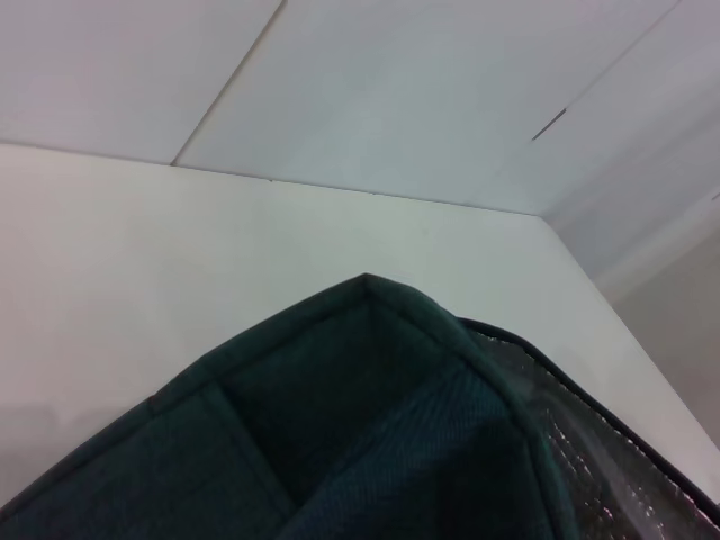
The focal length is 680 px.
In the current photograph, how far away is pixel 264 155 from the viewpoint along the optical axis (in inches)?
20.05

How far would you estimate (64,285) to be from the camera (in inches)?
13.88

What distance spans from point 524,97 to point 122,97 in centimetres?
36.5

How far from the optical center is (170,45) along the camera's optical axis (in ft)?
1.247

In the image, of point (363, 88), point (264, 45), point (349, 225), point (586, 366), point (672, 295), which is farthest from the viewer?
point (672, 295)

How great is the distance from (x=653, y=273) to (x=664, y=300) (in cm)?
7.3

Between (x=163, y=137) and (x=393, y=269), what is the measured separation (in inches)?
8.89

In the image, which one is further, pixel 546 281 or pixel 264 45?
pixel 546 281

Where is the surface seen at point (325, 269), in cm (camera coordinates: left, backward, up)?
(2.1, -51.5, 0.3)

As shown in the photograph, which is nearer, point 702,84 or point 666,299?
point 702,84

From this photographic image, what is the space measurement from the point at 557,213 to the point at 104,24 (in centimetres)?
70.6

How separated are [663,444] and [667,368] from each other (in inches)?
37.62

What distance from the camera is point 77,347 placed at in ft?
1.099

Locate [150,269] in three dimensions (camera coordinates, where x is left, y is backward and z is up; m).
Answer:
(0.117, -0.398, 0.002)

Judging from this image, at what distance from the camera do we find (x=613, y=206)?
39.97 inches

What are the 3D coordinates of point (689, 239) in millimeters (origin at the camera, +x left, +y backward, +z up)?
(-698, -1437, 71)

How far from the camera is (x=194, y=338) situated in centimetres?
38.7

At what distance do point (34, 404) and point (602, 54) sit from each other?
1.776ft

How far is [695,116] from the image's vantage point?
86.1 cm

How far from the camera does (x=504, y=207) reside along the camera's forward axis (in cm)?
82.7

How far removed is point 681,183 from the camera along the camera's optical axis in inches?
42.43

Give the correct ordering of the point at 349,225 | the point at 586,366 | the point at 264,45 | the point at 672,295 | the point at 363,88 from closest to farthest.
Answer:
1. the point at 264,45
2. the point at 363,88
3. the point at 349,225
4. the point at 586,366
5. the point at 672,295

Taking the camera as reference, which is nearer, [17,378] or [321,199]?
[17,378]
